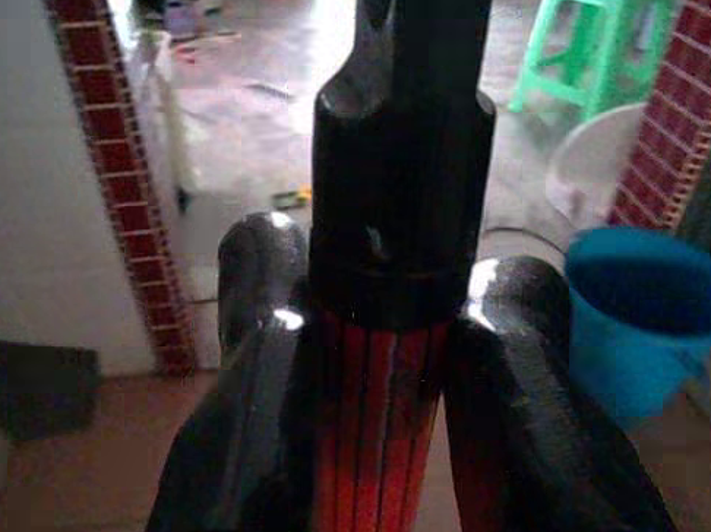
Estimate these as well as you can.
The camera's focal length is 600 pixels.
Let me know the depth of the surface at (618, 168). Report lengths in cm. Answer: 134.0 centimetres
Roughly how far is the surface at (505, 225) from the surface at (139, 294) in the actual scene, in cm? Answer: 81.8 centimetres
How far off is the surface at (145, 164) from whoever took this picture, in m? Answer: 0.769 metres
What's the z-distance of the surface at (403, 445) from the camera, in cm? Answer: 10.6 centimetres
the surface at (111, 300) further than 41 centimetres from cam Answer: Yep
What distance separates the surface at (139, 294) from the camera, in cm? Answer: 89.2 centimetres
